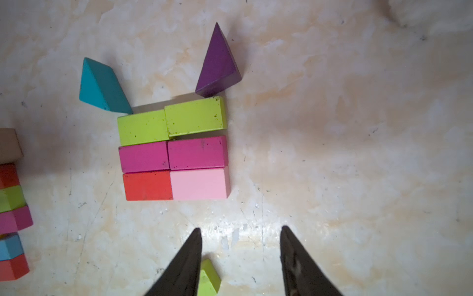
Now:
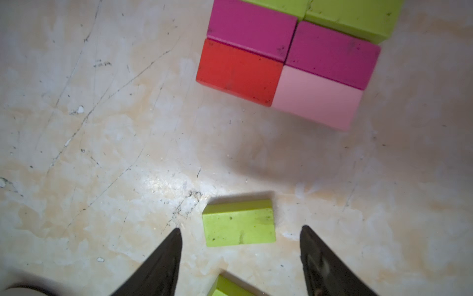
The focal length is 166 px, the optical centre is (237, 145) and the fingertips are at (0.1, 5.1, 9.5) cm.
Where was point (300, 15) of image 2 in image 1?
[166, 138]
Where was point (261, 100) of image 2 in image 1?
[166, 198]
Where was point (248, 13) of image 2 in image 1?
[138, 150]
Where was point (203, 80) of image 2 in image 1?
[130, 198]
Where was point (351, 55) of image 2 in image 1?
[205, 149]
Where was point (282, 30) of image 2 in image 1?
[160, 151]
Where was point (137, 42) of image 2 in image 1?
[95, 184]
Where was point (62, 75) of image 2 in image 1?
[65, 219]
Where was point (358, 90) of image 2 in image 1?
[221, 169]
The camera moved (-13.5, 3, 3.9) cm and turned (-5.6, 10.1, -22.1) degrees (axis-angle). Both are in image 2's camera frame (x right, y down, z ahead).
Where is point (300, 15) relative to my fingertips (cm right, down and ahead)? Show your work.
In image 1: (166, 138)
Lens distortion: small
With the camera's turn undone = (166, 138) rotated by (5.6, -10.1, 22.1) degrees = (140, 85)
Shift in x = 140 - 300 = -160 px
Pixels from centre = 140 - 237 = -97 px
Depth = (focal length * move right - pixels from centre * move ahead) / shift = (166 * (-13.5) - (-97) * 3.9) / (-160) = (-2241 - (-378.3)) / (-160) = -1862.7 / (-160) = 11.6 cm
Right of the camera: about 4.4 cm
Down from the camera: about -8.5 cm
Offset = (right, down, depth) - fingertips = (4.4, -8.5, 11.6) - (0.1, 5.1, 9.5) = (4.3, -13.6, 2.1) cm
Between the fingers? no
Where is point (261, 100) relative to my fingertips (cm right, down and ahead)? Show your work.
In image 1: (166, 198)
Lens distortion: small
With the camera's turn undone = (166, 198) rotated by (5.6, -10.1, 22.1) degrees = (117, 147)
Shift in x = 117 - 261 = -144 px
Pixels from centre = 117 - 237 = -120 px
Depth = (focal length * move right - pixels from centre * move ahead) / shift = (166 * (-13.5) - (-120) * 3.9) / (-144) = (-2241 - (-468)) / (-144) = -1773 / (-144) = 12.3 cm
Right of the camera: about 1.8 cm
Down from the camera: about -3.1 cm
Offset = (right, down, depth) - fingertips = (1.8, -3.1, 12.3) - (0.1, 5.1, 9.5) = (1.7, -8.2, 2.8) cm
Between the fingers? no
